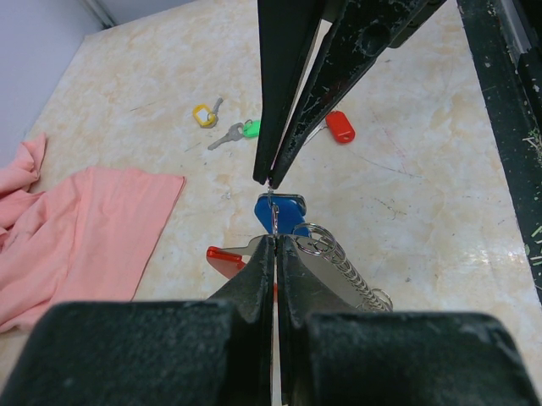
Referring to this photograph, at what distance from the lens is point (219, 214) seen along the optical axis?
35.8cm

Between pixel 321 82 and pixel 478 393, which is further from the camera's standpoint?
pixel 321 82

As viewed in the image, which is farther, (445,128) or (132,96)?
(132,96)

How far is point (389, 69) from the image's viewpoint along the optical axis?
38.0 centimetres

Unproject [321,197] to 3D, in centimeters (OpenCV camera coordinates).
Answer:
(4.5, -0.6, 32.7)

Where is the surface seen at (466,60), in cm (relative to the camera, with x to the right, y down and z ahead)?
(20.4, -15.3, 35.0)

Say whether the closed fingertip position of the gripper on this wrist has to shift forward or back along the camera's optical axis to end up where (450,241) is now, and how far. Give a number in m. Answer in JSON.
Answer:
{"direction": "forward", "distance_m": 0.118}

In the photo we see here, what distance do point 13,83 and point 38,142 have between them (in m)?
0.134

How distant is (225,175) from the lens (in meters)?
0.383

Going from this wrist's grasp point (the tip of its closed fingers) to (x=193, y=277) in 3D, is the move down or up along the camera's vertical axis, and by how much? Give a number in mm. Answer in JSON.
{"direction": "down", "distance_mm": 55}

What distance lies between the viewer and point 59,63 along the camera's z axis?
2.171 ft

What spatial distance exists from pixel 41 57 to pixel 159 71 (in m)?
0.278

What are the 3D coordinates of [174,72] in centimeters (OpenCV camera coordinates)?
(-16.2, -21.0, 52.7)

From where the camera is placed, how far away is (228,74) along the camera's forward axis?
47.7 cm

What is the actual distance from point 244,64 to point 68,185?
0.971 ft

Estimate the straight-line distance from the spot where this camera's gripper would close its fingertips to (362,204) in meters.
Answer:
0.180

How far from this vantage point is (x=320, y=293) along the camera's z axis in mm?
88

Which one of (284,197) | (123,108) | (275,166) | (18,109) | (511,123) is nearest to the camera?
(275,166)

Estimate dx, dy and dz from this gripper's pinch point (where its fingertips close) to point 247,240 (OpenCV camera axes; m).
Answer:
(-0.029, 0.018, 0.181)

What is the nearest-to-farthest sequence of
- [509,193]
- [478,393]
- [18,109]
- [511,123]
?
1. [478,393]
2. [509,193]
3. [511,123]
4. [18,109]

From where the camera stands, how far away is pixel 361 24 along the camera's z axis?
92 millimetres

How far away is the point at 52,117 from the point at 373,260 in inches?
23.93

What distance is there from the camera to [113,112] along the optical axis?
530mm

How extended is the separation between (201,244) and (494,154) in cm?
29.0

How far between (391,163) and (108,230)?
12.92 inches

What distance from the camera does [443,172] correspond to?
0.977 ft

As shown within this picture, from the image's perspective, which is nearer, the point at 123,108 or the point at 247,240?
the point at 247,240
